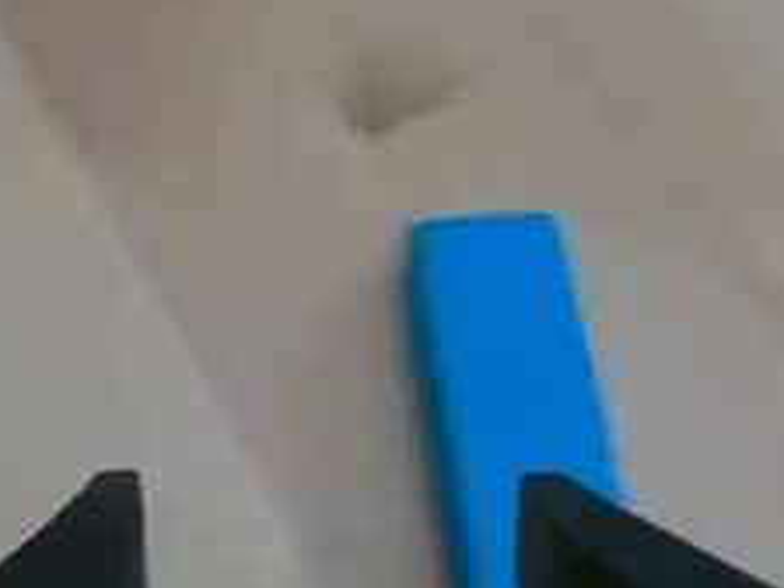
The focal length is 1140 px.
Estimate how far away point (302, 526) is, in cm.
17.9
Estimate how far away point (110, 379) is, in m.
0.188
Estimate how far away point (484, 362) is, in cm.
17.8
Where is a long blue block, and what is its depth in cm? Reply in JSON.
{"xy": [505, 365], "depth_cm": 17.8}
